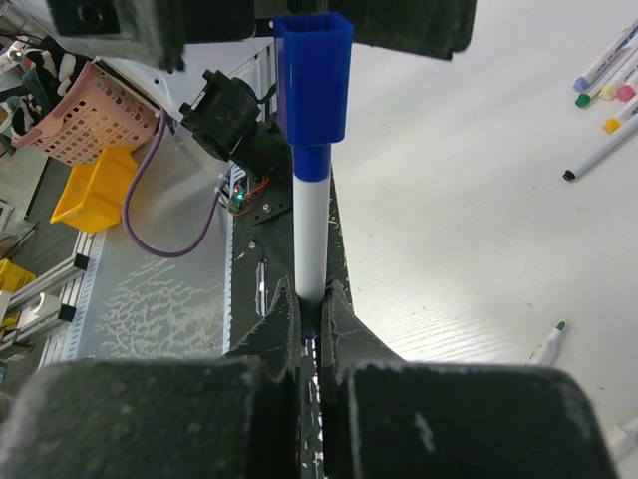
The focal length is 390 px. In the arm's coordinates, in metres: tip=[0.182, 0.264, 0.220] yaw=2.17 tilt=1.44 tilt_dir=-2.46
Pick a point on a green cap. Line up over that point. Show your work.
Green cap: at (583, 99)
Spot straight below the gripper: (458, 377)
Gap right in the picture ≈ 0.151 m
Gap up in the picture ≈ 0.217 m
Picture right, in the arm's axes = (cos(yaw), sin(yaw)) = (cos(2.17), sin(2.17)) = (-0.564, 0.826)
Picture up, in the arm's axes = (-sin(yaw), cos(yaw)) = (-0.826, -0.564)
Move = gap right × picture right + gap up × picture up = 0.151 × (-0.564, 0.826) + 0.217 × (-0.826, -0.564) = (-0.264, 0.002) m
Goal = tip + move = (0.182, 0.264) + (-0.264, 0.002) = (-0.082, 0.266) m
Length of the move = √((-0.264)² + 0.002²) = 0.264 m
Lined up before the move (within 0.02 m)? 0.264 ≥ 0.02, so no
